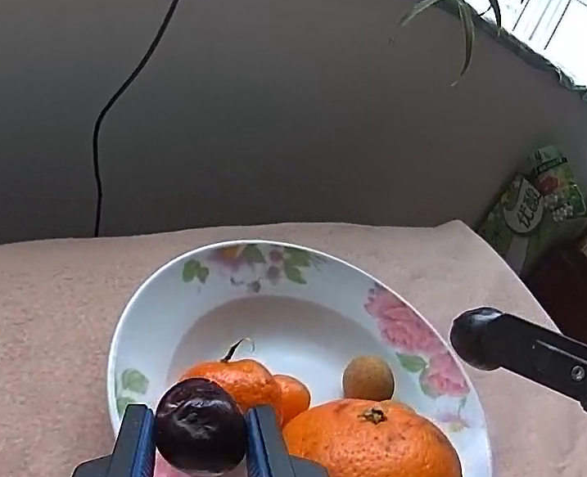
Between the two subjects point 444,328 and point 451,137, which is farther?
point 451,137

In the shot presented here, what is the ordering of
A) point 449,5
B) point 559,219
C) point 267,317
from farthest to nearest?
point 559,219
point 449,5
point 267,317

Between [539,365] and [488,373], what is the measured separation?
6.67 inches

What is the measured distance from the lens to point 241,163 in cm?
46.7

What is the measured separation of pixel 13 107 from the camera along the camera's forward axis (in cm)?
30.5

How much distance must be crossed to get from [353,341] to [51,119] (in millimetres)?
259

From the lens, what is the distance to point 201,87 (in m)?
0.389

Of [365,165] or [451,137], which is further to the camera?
[451,137]

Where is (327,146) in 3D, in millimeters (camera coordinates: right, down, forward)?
(37, -95, 520)

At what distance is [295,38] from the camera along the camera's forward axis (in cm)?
40.7

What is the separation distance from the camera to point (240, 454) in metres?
0.107

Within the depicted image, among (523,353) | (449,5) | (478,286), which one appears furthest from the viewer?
(449,5)

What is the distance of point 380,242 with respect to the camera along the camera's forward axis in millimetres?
378

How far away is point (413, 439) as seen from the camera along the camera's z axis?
14.8cm

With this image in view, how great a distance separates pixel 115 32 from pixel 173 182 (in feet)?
0.501

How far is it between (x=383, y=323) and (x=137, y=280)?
0.427 ft

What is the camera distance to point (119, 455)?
89mm

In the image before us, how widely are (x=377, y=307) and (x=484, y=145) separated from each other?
1.691ft

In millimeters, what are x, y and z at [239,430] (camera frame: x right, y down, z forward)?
(-11, 43, 108)

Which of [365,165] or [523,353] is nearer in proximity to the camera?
[523,353]

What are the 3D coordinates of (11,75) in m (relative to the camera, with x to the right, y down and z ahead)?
(-0.184, -0.116, 0.290)

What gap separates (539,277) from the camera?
0.812 m

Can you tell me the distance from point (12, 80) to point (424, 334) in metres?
0.305
